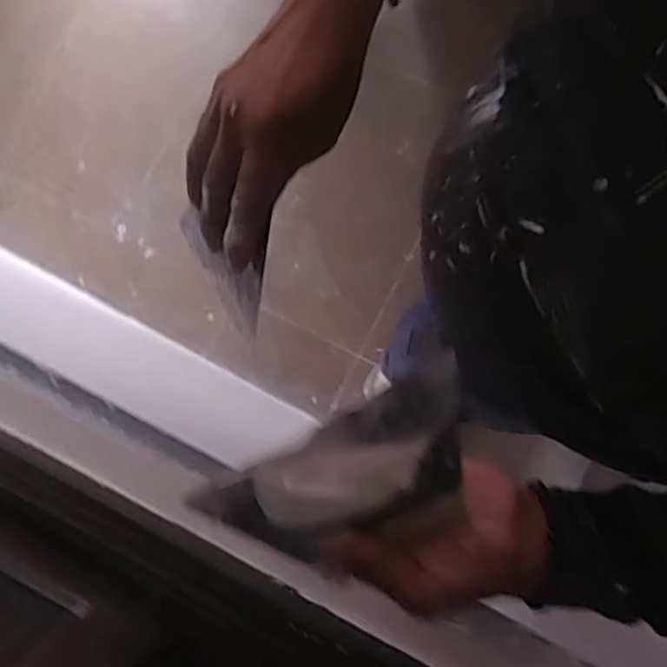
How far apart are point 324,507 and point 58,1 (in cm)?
170.2

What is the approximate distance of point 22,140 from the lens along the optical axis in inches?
64.70

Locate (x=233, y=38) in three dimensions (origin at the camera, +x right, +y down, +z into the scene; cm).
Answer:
(-26.9, -79.1, 175.7)

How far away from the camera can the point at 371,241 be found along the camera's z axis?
1.50 m

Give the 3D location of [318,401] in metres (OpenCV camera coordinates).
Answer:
(-0.034, 0.152, 1.458)

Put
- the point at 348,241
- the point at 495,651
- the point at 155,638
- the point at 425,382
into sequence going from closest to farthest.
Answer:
the point at 425,382 < the point at 155,638 < the point at 495,651 < the point at 348,241

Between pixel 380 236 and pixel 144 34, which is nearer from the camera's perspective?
pixel 380 236

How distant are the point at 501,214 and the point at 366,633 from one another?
0.35 metres

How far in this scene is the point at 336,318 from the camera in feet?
4.95

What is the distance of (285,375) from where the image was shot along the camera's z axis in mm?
1456

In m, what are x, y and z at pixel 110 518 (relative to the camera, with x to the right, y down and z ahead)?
(-0.169, 0.140, 0.497)

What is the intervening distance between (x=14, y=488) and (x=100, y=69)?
4.789ft

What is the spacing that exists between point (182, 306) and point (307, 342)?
299 mm

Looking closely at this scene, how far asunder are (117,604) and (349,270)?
3.665 feet

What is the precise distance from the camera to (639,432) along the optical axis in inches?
14.74

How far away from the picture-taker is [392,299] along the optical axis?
153.8 centimetres

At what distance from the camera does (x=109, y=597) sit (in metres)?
0.46

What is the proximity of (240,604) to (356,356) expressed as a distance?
1042 mm

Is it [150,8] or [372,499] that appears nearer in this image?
[372,499]

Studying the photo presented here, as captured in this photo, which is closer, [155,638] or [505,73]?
[505,73]

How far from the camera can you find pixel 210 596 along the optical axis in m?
0.48

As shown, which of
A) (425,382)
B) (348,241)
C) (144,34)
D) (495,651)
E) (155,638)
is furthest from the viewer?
(144,34)

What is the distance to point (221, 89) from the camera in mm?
375
